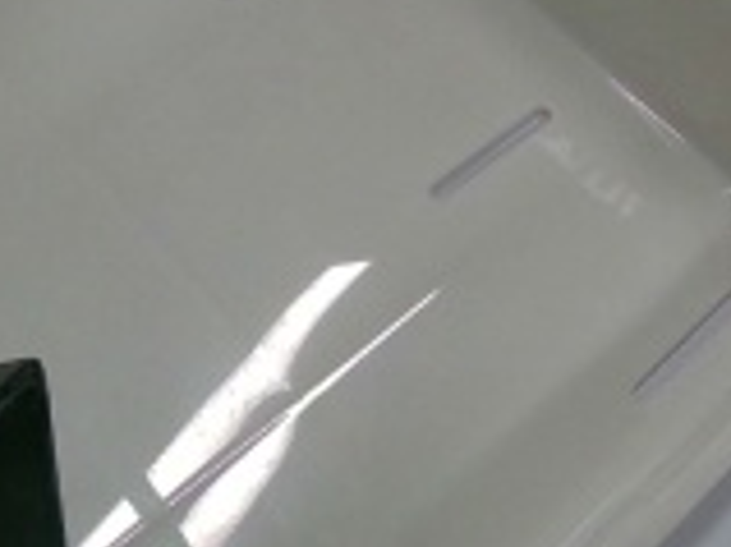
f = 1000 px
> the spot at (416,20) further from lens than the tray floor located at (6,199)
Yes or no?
yes
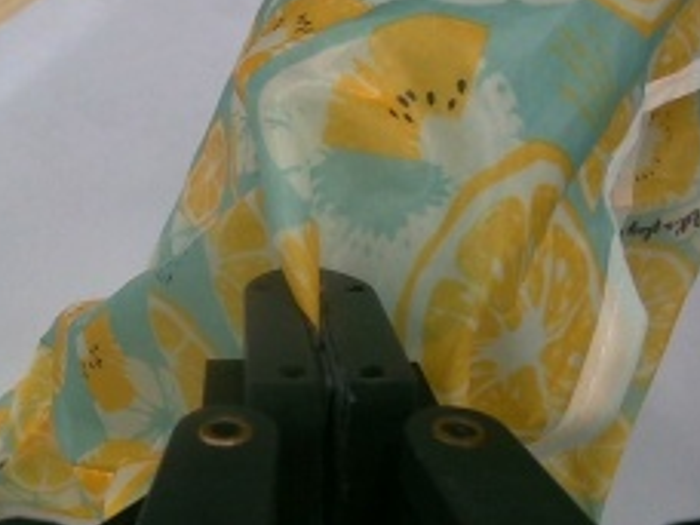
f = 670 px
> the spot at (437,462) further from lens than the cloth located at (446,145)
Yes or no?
no
